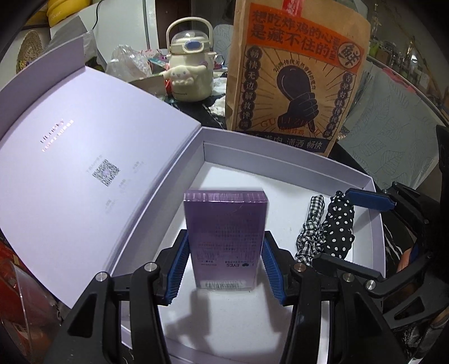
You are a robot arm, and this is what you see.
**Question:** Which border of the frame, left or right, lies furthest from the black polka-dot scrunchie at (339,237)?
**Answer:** Left

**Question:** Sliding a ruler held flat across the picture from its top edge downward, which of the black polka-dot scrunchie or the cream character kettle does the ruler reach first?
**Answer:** The cream character kettle

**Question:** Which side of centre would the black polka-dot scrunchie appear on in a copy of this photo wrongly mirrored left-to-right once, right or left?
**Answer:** Left

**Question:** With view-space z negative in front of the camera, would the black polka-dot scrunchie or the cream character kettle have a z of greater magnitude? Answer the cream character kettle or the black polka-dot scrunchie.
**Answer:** The cream character kettle

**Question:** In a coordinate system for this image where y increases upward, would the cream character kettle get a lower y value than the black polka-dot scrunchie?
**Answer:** No

